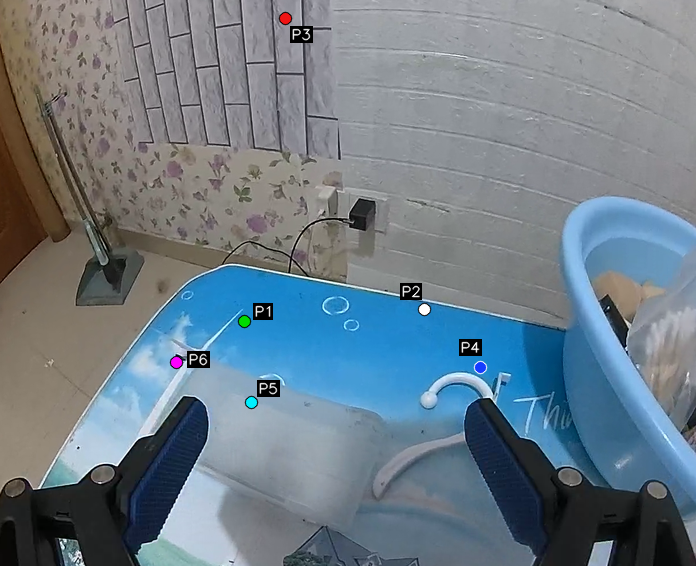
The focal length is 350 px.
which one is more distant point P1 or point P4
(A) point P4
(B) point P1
(B)
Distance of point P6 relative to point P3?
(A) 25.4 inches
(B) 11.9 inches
(A)
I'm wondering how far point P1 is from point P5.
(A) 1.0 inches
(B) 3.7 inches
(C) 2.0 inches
(B)
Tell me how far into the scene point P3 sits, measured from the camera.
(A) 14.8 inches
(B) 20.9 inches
(B)
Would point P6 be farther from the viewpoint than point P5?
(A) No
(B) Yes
(B)
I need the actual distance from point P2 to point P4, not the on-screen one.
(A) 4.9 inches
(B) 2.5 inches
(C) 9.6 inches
(B)
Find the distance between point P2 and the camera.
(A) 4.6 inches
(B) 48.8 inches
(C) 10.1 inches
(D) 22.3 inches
(C)
